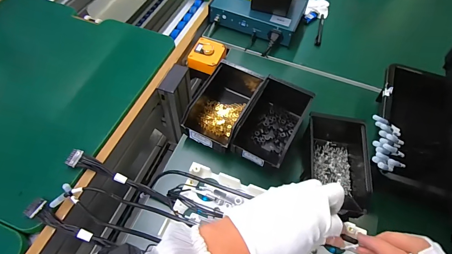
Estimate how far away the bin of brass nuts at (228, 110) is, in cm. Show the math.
Edges: (240, 66), (198, 142)
Actual size parallel to the image plane ≈ 17.9 cm
Size in the image = sqrt((240 - 198)^2 + (142 - 66)^2) = 87 px
Focal length ≈ 280 px
Distance from the camera = focal length * actual size / size in the image = 280 * 17.9 / 87 = 57.6 cm
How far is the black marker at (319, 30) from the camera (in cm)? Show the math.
Edges: (323, 14), (317, 46)
Actual size parallel to the image plane ≈ 9.0 cm
Size in the image = sqrt((323 - 317)^2 + (46 - 14)^2) = 33 px
Distance from the camera = focal length * actual size / size in the image = 280 * 9.0 / 33 = 76.4 cm
